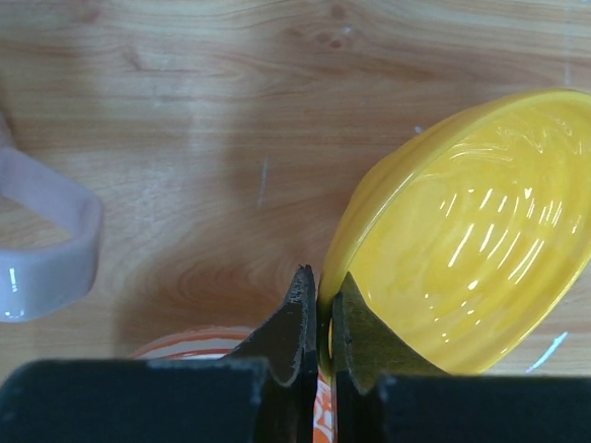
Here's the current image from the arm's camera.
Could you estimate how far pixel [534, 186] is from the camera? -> 0.162 m
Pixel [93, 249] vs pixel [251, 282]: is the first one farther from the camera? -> no
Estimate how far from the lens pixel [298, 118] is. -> 0.179 m
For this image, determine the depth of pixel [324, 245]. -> 0.201 m
